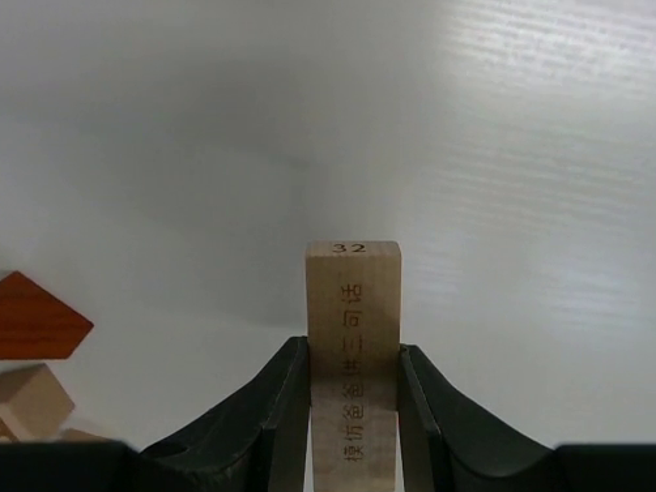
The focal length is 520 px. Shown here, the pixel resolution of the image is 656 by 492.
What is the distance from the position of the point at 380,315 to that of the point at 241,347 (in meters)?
0.125

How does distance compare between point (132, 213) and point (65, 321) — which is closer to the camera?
point (132, 213)

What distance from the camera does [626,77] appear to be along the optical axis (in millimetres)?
171

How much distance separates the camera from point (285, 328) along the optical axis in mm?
232

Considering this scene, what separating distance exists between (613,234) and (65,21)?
0.710 ft

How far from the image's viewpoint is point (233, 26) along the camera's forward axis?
0.183m

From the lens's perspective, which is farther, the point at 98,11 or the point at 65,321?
the point at 65,321

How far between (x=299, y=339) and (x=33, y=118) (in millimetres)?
146

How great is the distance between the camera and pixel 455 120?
185 mm

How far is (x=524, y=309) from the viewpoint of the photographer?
0.696ft

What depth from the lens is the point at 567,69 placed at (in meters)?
0.173

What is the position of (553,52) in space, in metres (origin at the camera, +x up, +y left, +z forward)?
(0.065, -0.076, 0.171)

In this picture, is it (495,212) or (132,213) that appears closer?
(495,212)

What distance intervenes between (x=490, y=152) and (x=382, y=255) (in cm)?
8.4

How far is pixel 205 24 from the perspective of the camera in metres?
0.184

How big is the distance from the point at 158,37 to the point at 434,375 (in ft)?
0.501

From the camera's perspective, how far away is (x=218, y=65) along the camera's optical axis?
0.619ft

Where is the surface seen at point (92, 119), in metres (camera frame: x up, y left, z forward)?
(0.048, 0.090, 0.204)

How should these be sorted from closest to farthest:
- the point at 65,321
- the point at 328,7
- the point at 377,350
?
the point at 377,350 → the point at 328,7 → the point at 65,321

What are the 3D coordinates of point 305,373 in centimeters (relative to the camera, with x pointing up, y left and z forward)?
(-3.0, 0.5, 12.1)

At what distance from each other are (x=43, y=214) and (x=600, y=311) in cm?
23.8

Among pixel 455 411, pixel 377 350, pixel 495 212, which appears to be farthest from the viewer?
pixel 495 212

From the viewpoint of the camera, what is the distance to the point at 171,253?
224 mm
